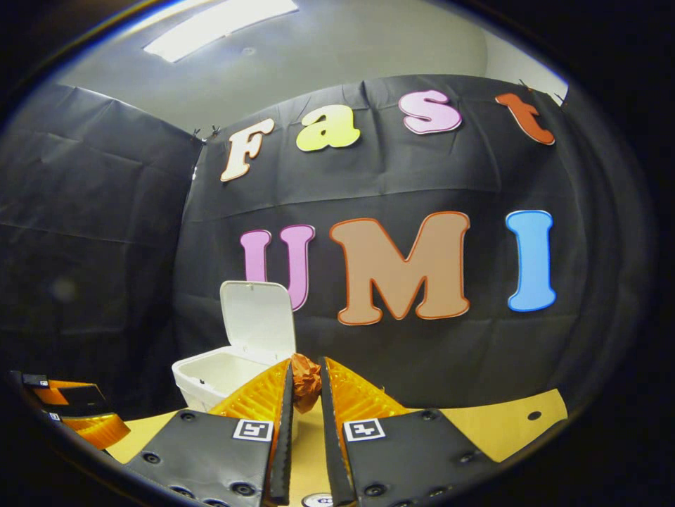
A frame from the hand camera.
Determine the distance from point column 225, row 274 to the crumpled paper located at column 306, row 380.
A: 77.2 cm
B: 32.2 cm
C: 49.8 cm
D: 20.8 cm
A
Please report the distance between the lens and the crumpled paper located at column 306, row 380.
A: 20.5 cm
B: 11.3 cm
B
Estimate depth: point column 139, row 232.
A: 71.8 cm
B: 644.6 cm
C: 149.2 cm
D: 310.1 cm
A
